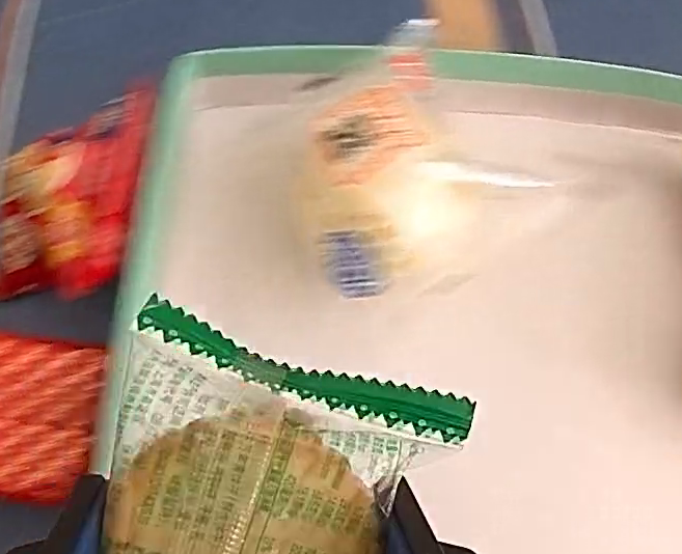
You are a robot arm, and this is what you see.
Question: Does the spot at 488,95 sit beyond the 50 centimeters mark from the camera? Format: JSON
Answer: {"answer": false}

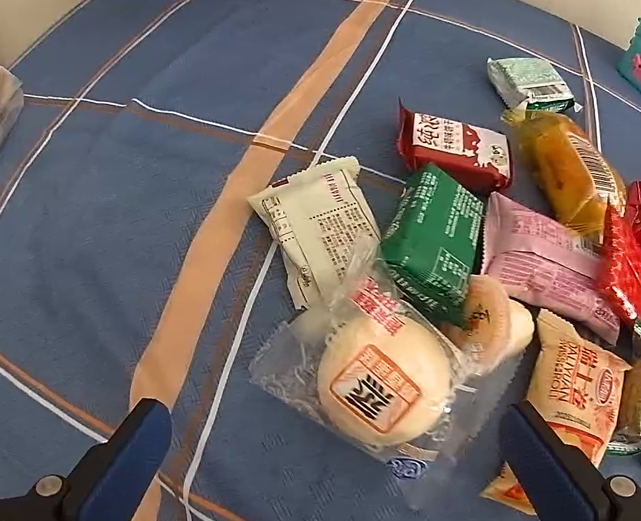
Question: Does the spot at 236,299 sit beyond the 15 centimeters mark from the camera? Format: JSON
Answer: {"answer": true}

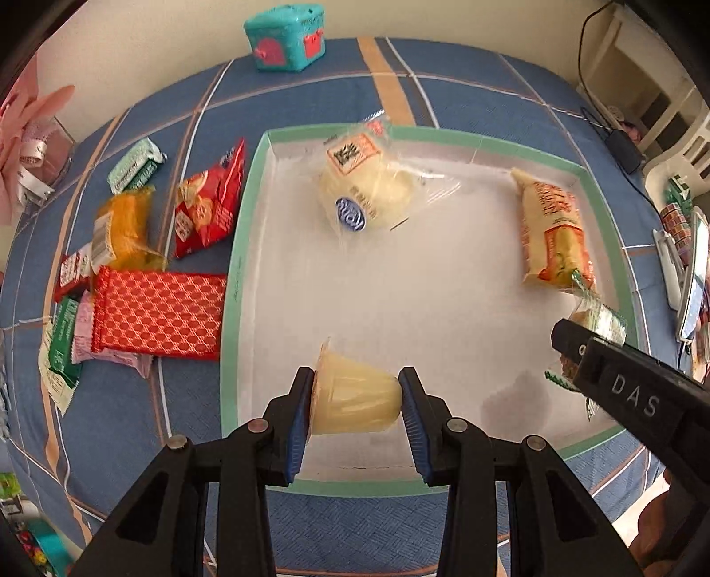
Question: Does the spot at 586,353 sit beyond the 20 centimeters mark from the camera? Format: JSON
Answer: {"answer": false}

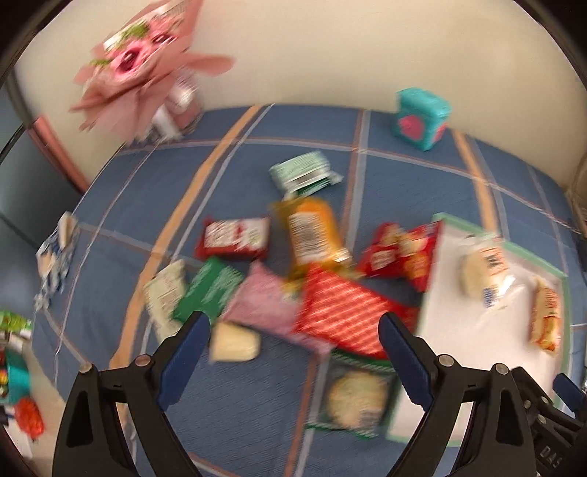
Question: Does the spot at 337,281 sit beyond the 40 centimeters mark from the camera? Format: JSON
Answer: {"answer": false}

